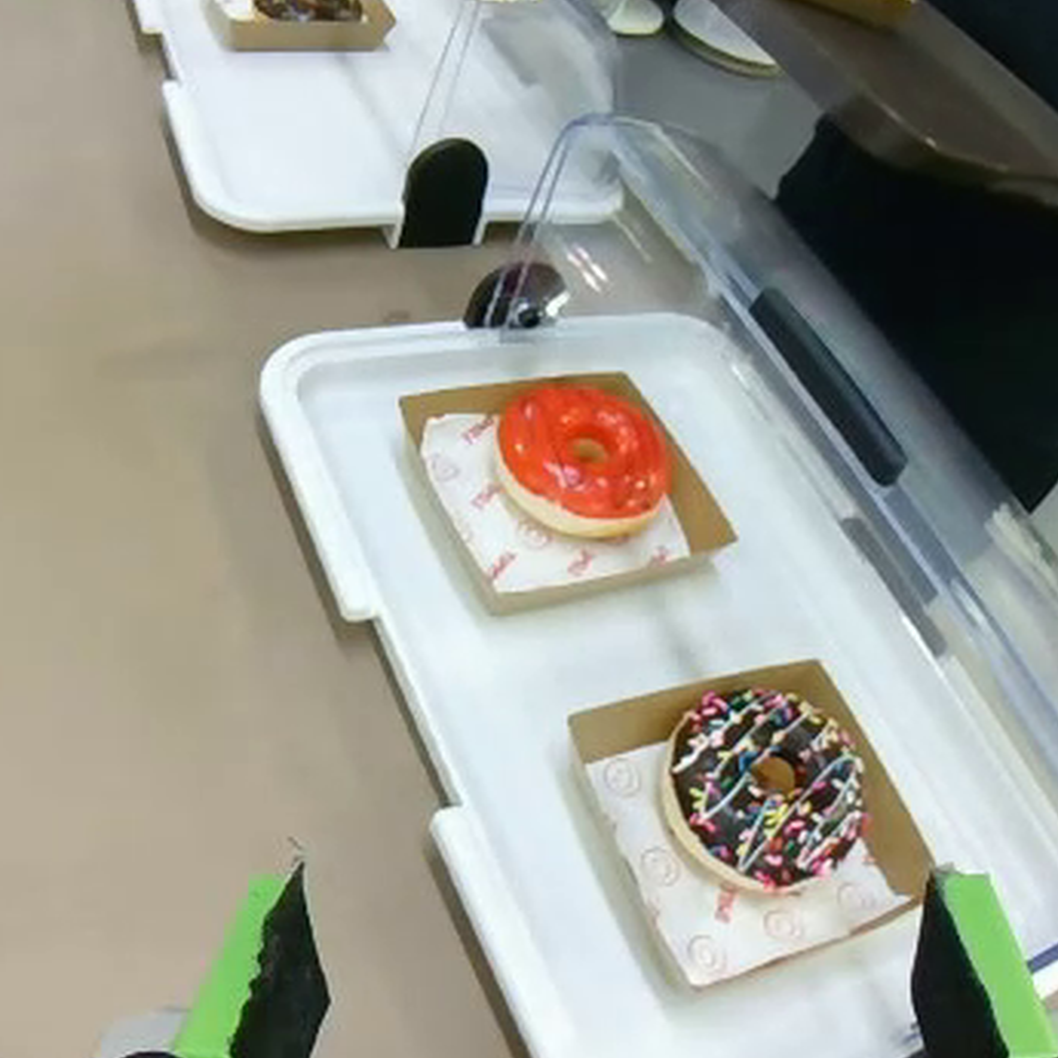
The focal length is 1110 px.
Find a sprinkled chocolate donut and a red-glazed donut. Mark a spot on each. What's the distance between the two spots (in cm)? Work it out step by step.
Sprinkled chocolate donut: at (765, 774), depth ≈ 47.9 cm
Red-glazed donut: at (581, 458), depth ≈ 56.8 cm
Gap across the image ≈ 16.9 cm
Depth gap = 56.8 - 47.9 = 8.9 cm
Total distance = √(gap across the image² + depth gap²) = √(16.9² + 8.9²) = 19.1 cm
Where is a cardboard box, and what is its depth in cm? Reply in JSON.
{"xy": [240, 29], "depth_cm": 75.8}
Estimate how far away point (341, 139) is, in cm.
73.3
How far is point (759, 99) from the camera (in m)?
3.146
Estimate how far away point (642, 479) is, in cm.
56.8
